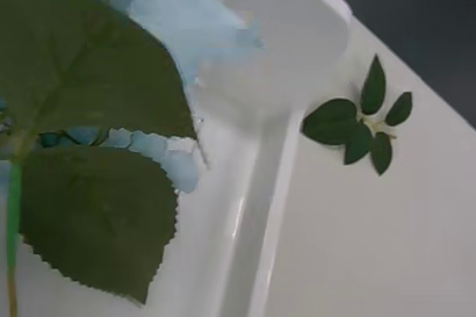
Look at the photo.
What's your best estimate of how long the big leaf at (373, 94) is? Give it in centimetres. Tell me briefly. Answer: It's 5.7 cm long.
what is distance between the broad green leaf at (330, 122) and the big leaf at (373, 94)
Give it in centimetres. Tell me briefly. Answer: roughly 6.2 cm
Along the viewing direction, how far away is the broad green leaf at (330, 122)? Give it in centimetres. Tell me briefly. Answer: Looks like 44.2 cm.
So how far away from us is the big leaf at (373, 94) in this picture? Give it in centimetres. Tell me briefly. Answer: About 46.4 cm from the camera.
